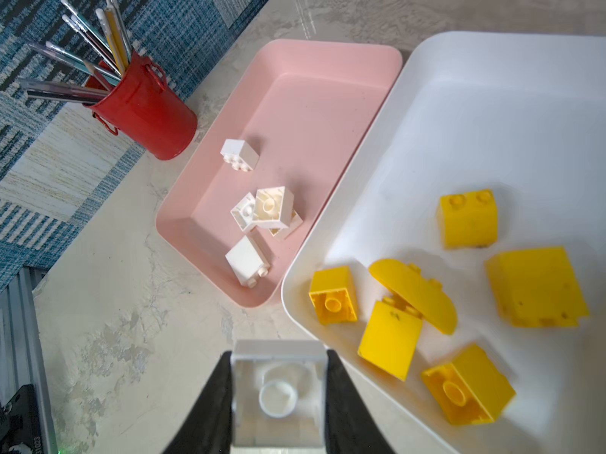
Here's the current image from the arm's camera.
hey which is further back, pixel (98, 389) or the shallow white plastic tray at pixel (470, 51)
Pixel (98, 389)
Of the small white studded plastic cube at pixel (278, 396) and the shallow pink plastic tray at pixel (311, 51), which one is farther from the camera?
The shallow pink plastic tray
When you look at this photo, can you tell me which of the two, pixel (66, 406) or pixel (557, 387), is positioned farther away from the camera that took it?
Pixel (66, 406)
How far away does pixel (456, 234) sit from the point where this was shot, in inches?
7.8 inches
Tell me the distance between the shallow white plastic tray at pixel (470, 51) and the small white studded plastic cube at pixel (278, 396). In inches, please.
11.5 inches
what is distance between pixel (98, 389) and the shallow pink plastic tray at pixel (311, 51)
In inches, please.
18.0 inches
